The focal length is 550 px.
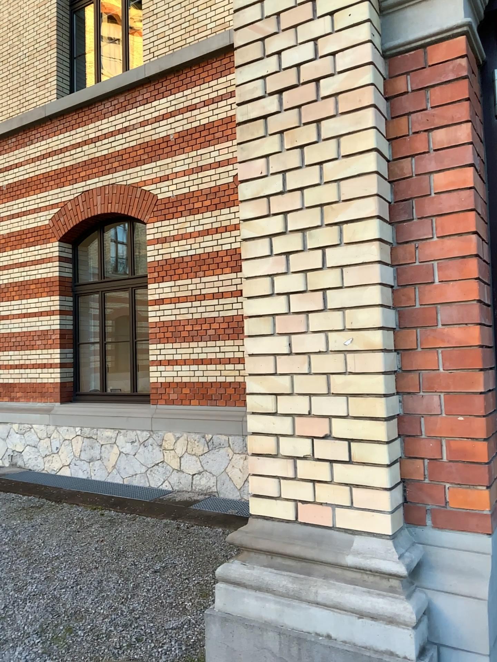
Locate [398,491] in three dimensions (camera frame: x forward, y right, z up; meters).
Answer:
(1.75, 0.48, -0.54)

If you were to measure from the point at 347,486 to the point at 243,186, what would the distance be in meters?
1.09

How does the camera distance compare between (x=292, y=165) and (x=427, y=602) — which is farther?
(x=292, y=165)

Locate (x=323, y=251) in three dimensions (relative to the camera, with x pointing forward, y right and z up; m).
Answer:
(1.80, 0.25, 0.24)

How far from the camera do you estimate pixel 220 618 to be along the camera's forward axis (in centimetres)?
185

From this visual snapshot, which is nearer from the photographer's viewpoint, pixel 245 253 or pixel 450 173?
pixel 450 173

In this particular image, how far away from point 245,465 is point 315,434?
1.03ft

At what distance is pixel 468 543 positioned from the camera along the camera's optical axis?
5.34 feet

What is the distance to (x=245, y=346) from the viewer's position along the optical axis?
1.97 meters

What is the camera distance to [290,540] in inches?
70.4

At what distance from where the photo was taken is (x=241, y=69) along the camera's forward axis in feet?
6.58

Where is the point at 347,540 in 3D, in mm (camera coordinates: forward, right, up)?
(1709, 309, -674)

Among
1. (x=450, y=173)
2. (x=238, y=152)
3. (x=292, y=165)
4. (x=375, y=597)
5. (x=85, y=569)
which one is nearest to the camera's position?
(x=375, y=597)

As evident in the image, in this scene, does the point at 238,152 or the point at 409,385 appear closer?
the point at 409,385

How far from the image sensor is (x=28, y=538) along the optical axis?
479 cm

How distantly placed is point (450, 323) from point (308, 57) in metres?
1.00

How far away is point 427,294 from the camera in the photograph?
1751 millimetres

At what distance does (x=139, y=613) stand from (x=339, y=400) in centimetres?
256

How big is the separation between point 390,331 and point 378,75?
860 millimetres

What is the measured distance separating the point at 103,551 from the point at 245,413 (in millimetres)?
3215

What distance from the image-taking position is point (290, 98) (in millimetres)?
1880

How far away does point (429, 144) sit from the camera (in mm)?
1757

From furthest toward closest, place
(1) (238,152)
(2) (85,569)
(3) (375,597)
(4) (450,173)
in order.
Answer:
(2) (85,569) → (1) (238,152) → (4) (450,173) → (3) (375,597)
